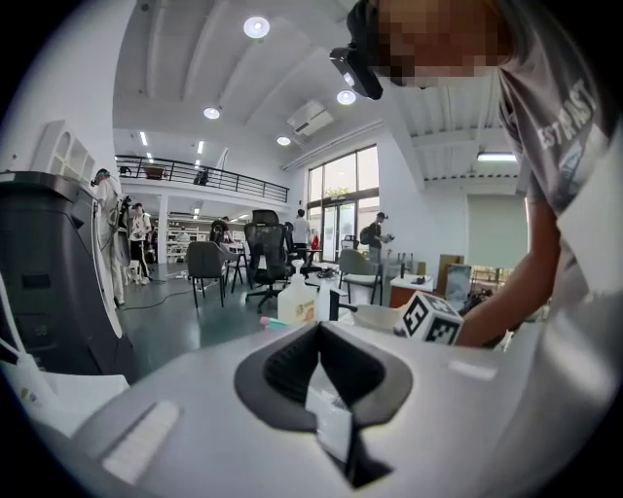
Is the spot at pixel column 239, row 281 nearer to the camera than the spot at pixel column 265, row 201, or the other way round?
the spot at pixel column 239, row 281
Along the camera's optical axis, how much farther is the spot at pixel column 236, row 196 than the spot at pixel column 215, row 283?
approximately 269cm
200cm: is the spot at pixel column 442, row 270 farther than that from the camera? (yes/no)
yes
